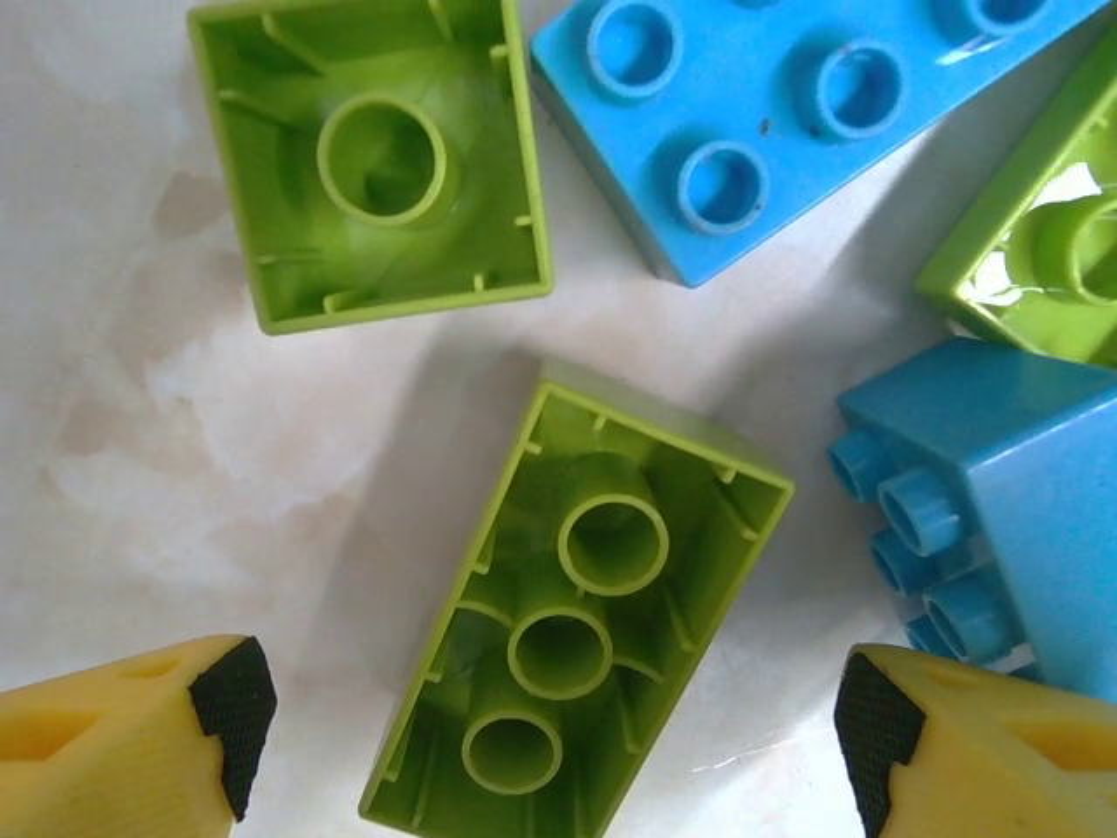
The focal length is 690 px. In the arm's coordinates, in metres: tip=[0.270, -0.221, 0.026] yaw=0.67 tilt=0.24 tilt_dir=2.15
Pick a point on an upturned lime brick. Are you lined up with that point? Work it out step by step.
Upturned lime brick: pixel (578, 610)
Spot straight below the gripper: (552, 675)
Offset right in the picture ≈ 0.003 m
Offset up in the picture ≈ 0.013 m
Picture right, in the arm's axes = (cos(yaw), sin(yaw)) = (cos(0.67), sin(0.67)) = (0.784, 0.621)
Picture up, in the arm's axes = (-sin(yaw), cos(yaw)) = (-0.621, 0.784)
Move = offset right × picture right + offset up × picture up = 0.003 × (0.784, 0.621) + 0.013 × (-0.621, 0.784) = (-0.006, 0.012) m
Goal = tip + move = (0.270, -0.221) + (-0.006, 0.012) = (0.264, -0.209) m
Length of the move = √((-0.006)² + 0.012²) = 0.013 m
Lined up (within 0.02 m)? 0.013 < 0.02, so yes
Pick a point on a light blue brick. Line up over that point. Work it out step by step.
Light blue brick: pixel (986, 505)
Spot straight below the gripper: (552, 675)
Offset right in the picture ≈ 0.045 m
Offset up in the picture ≈ 0.031 m
Picture right, in the arm's axes = (cos(yaw), sin(yaw)) = (cos(0.67), sin(0.67)) = (0.784, 0.621)
Picture up, in the arm's axes = (-sin(yaw), cos(yaw)) = (-0.621, 0.784)
Move = offset right × picture right + offset up × picture up = 0.045 × (0.784, 0.621) + 0.031 × (-0.621, 0.784) = (0.016, 0.052) m
Goal = tip + move = (0.270, -0.221) + (0.016, 0.052) = (0.286, -0.169) m
Length of the move = √(0.016² + 0.052²) = 0.054 m
Lined up before moving (within 0.02 m)? 0.054 ≥ 0.02, so no
